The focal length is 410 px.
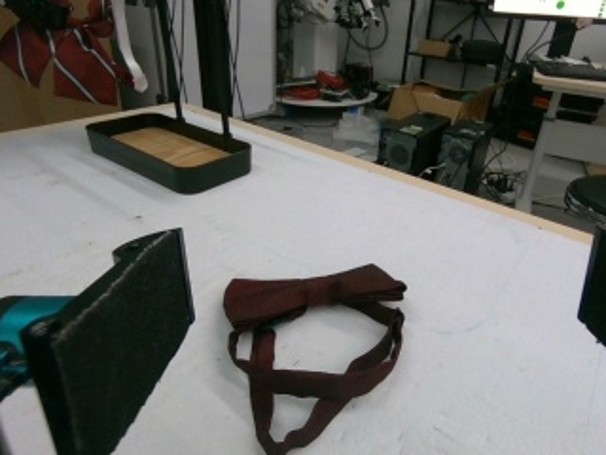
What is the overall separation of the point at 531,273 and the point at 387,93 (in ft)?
9.907

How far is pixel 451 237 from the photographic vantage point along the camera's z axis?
0.366m

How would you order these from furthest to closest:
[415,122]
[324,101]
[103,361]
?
[324,101] → [415,122] → [103,361]

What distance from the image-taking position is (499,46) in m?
2.531

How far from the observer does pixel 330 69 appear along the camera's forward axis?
3.169 metres

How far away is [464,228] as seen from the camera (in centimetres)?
38.2

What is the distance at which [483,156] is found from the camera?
178.7 centimetres

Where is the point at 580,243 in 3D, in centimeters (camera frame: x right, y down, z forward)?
(25.9, 1.5, 36.0)

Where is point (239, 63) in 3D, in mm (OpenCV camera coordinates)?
(-358, -941, 2398)

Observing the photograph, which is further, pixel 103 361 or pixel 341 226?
pixel 341 226

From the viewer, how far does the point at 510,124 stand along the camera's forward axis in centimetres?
254.7

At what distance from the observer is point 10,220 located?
0.379 m

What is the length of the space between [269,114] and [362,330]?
2.799m

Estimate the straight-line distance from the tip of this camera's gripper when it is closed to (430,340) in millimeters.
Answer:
173

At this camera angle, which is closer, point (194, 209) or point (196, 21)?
point (194, 209)

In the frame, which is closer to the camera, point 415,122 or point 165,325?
point 165,325

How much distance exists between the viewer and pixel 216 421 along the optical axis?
0.694ft

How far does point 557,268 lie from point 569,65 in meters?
1.344

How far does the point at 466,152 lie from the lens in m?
1.645

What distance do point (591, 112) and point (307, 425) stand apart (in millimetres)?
2610

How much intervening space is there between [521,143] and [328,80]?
139.6cm

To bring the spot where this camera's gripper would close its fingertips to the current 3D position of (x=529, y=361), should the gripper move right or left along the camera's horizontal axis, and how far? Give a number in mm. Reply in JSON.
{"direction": "right", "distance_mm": 121}

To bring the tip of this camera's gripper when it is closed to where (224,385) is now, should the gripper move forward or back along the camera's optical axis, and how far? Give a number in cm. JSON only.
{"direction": "forward", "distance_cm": 11.9}

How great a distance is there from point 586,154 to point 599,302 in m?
1.871

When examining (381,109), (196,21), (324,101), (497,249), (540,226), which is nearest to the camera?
(497,249)

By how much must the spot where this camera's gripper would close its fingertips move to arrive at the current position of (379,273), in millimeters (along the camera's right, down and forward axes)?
(36, 27, 180)

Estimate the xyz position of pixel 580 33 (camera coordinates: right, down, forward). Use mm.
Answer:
(1681, -1181, 2327)
